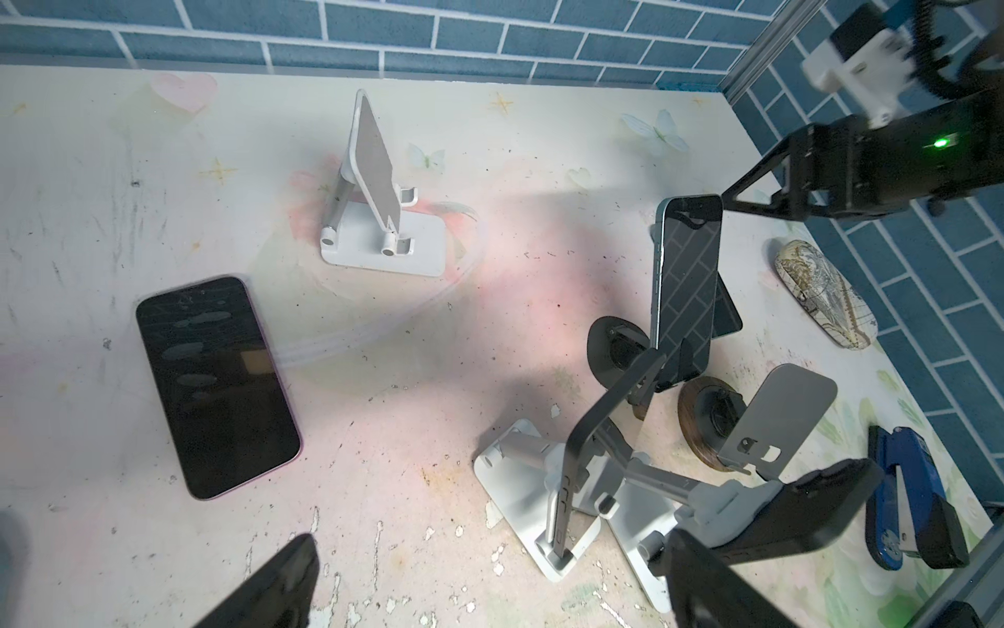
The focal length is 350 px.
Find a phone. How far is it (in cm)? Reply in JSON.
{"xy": [235, 435], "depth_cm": 25.2}
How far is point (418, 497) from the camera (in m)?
0.278
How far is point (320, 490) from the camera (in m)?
0.261
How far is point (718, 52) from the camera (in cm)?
59.6
